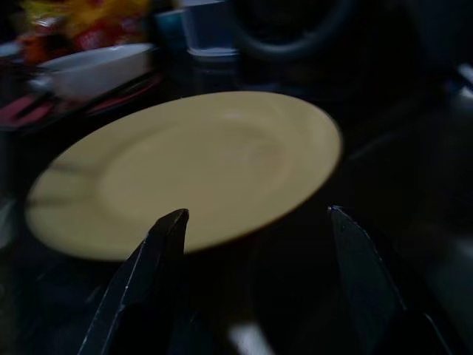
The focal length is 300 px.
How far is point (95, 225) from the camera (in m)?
0.180
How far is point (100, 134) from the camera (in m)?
0.282
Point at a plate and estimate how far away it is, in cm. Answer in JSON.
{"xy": [239, 158], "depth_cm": 22.7}
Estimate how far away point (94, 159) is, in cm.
25.8
